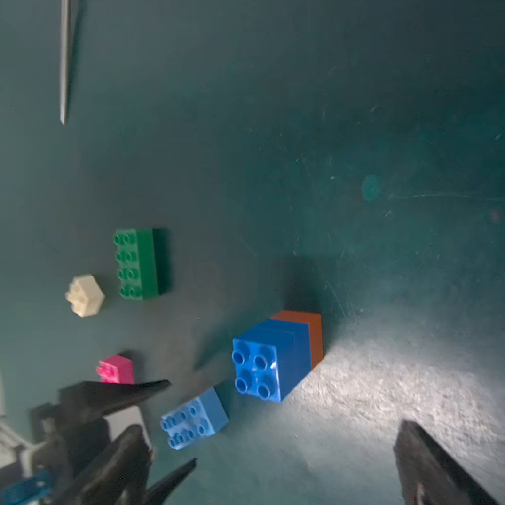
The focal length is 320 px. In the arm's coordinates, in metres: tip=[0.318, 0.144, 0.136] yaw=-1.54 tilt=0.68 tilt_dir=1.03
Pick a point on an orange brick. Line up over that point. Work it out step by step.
Orange brick: pixel (309, 319)
Going straight down, the gripper lands at: (380, 329)
Offset right in the picture ≈ -0.046 m
Offset up in the picture ≈ 0.001 m
Picture right, in the arm's axes = (cos(yaw), sin(yaw)) = (cos(-1.54), sin(-1.54)) = (0.031, -1.000)
Picture up, in the arm's axes = (-sin(yaw), cos(yaw)) = (1.000, 0.031)
Move = offset right · picture right + offset up · picture up = -0.046 · (0.031, -1.000) + 0.001 · (1.000, 0.031) = (0.000, 0.046) m
Target = tip + move = (0.318, 0.144) + (0.000, 0.046) = (0.318, 0.190) m
Distance to move = √(0.000² + 0.046²) = 0.046 m
Lined up already (within 0.02 m)? 0.046 ≥ 0.02, so no
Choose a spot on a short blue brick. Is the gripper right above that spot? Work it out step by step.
Short blue brick: pixel (199, 418)
Going straight down, the gripper lands at: (380, 329)
Offset right in the picture ≈ -0.148 m
Offset up in the picture ≈ -0.099 m
Picture right, in the arm's axes = (cos(yaw), sin(yaw)) = (cos(-1.54), sin(-1.54)) = (0.031, -1.000)
Picture up, in the arm's axes = (-sin(yaw), cos(yaw)) = (1.000, 0.031)
Move = offset right · picture right + offset up · picture up = -0.148 · (0.031, -1.000) + (-0.099) · (1.000, 0.031) = (-0.104, 0.145) m
Target = tip + move = (0.318, 0.144) + (-0.104, 0.145) = (0.214, 0.289) m
Distance to move = √((-0.104)² + 0.145²) = 0.178 m
Lined up (within 0.02 m)? 0.178 ≥ 0.02, so no
